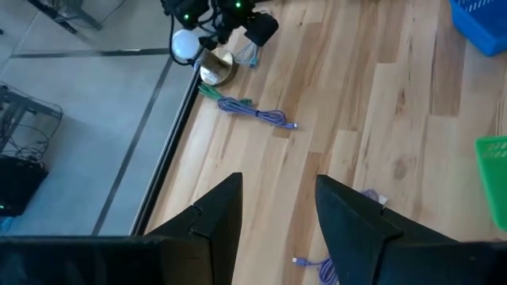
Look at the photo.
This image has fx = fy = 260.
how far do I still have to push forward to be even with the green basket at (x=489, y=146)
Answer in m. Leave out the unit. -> 0.22
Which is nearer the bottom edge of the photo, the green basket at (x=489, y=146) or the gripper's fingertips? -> the gripper's fingertips
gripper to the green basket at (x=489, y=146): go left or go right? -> right
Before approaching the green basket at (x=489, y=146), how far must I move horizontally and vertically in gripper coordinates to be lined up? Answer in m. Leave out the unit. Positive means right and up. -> (0.30, -0.06)
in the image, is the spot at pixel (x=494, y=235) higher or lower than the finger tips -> lower
